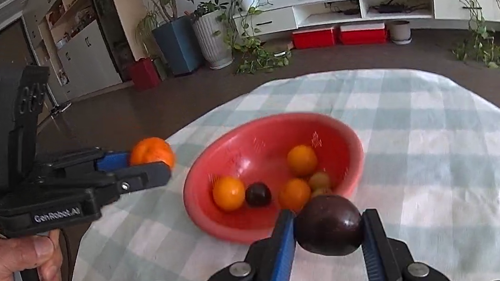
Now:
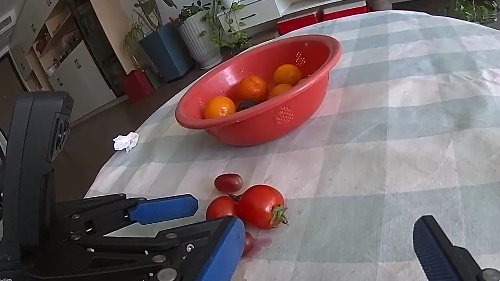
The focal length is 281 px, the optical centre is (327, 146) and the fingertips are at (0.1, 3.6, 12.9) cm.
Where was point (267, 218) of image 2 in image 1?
out of view
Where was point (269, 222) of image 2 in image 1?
out of view
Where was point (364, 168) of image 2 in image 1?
out of view
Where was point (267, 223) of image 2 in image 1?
out of view
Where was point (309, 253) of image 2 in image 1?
out of view
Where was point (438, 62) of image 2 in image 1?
[457, 169]
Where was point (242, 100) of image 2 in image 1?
[252, 182]
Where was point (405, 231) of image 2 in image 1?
out of view
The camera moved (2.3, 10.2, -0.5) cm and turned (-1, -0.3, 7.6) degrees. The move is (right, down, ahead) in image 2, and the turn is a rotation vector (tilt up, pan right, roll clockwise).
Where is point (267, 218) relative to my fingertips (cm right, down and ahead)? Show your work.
Same point in image 1: out of view, so can't triangulate
Estimated depth ~ 18.6 cm
Right of the camera ~ -4.1 cm
Down from the camera ~ 5.0 cm
Offset = (right, down, depth) - fingertips = (-4.1, 5.0, 18.6) - (0.1, 3.6, 12.9) = (-4.2, 1.4, 5.7) cm
Would the fingertips close on that exact spot? no
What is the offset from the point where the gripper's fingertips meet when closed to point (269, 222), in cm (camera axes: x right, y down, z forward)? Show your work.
Same point in image 1: out of view, so can't triangulate
Estimated depth ~ 18.7 cm
Right of the camera ~ -4.0 cm
Down from the camera ~ 5.3 cm
Offset = (right, down, depth) - fingertips = (-4.0, 5.3, 18.7) - (0.1, 3.6, 12.9) = (-4.1, 1.7, 5.8) cm
Would the fingertips close on that exact spot? no
